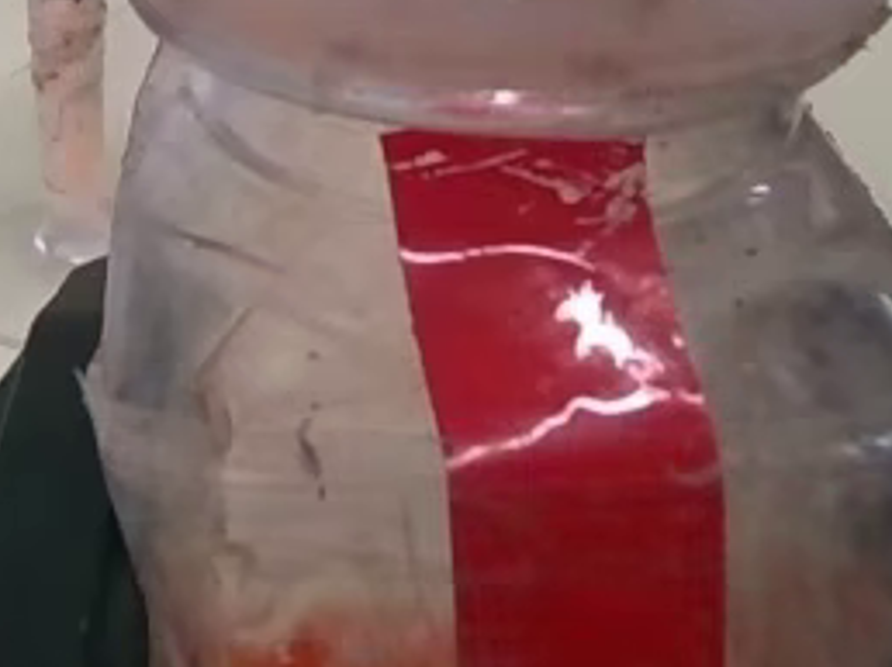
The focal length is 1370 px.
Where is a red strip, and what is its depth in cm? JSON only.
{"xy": [561, 374], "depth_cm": 5.8}
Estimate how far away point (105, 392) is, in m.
0.07
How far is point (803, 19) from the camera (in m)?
0.06
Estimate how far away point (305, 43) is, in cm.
6.1
